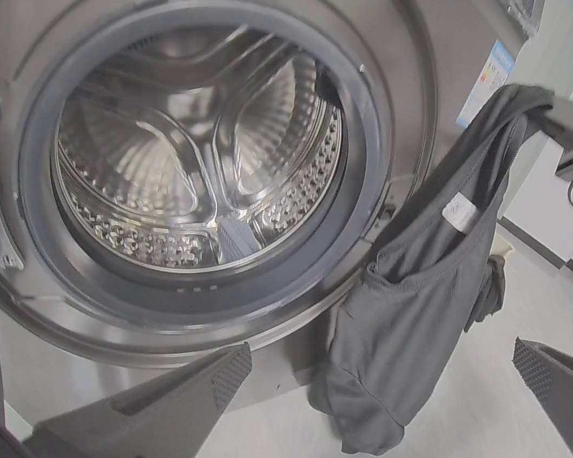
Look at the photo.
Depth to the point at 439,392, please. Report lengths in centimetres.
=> Approximately 63.1 cm.
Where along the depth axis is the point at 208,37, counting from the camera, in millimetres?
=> The camera is 394 mm from the point at 208,37.
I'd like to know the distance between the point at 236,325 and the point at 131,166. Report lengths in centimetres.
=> ~34.0 cm
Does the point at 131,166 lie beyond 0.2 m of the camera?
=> Yes.
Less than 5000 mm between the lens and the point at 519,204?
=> Yes.
